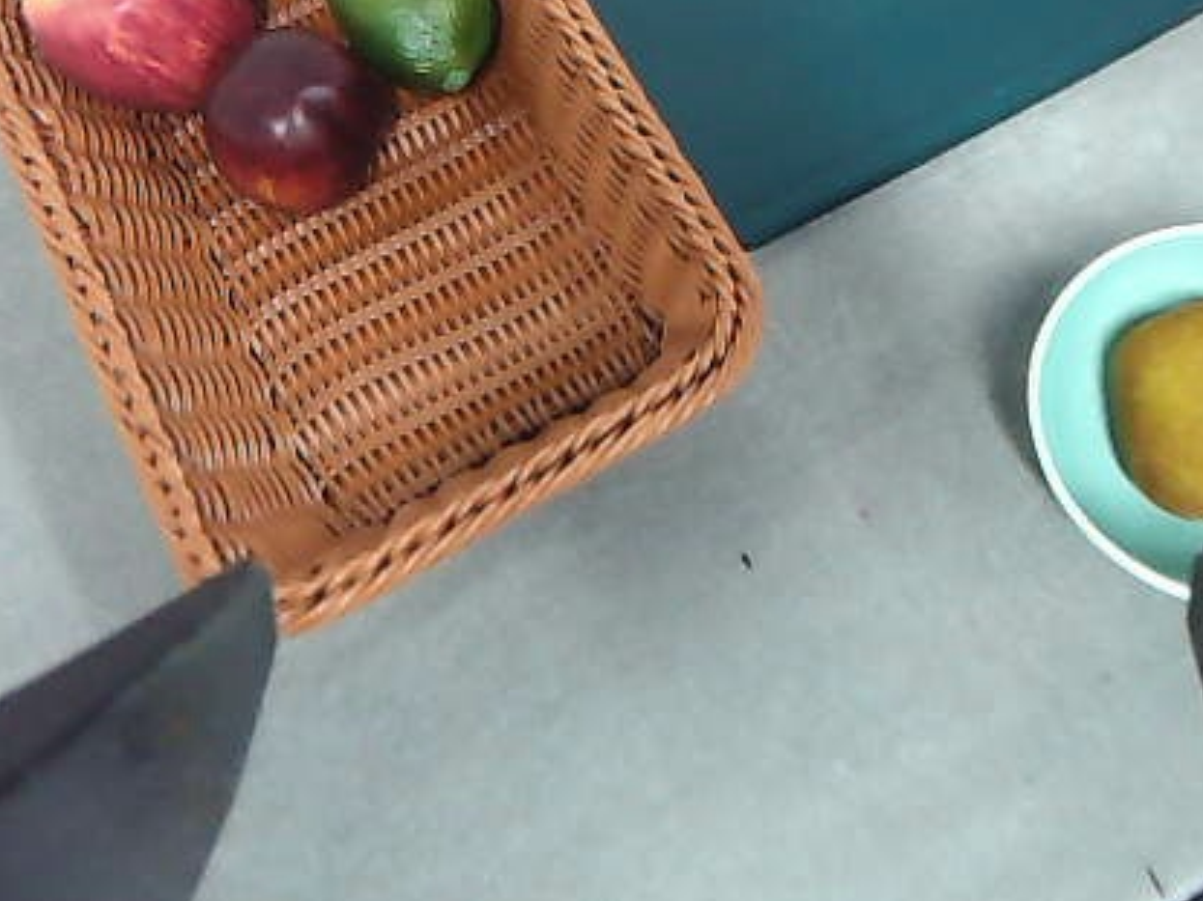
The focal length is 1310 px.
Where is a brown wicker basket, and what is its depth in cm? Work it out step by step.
Pixel: (352, 386)
Endpoints: (76, 317), (602, 29)
Span in the image = √((602 - 76)² + (317 - 29)²) = 600 px
Physical span ≈ 19.6 cm
Depth = focal length × physical span / span in the image = 1310 × 19.6 / 600 = 42.8 cm
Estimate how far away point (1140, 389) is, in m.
0.429
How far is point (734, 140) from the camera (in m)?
0.501
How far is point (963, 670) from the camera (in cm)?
43.3
